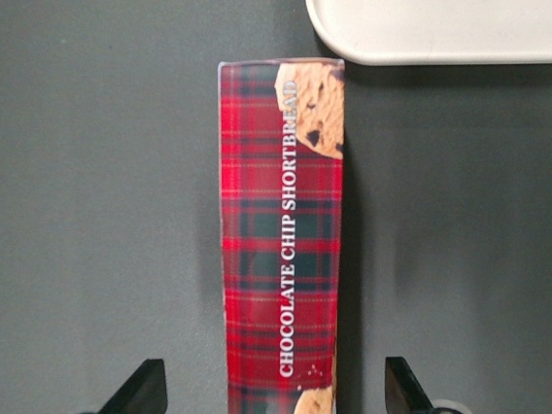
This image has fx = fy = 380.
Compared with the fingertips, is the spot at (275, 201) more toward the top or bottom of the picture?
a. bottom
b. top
b.
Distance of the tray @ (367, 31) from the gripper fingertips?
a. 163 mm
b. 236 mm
a.
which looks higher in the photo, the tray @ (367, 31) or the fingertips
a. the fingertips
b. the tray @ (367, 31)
b.
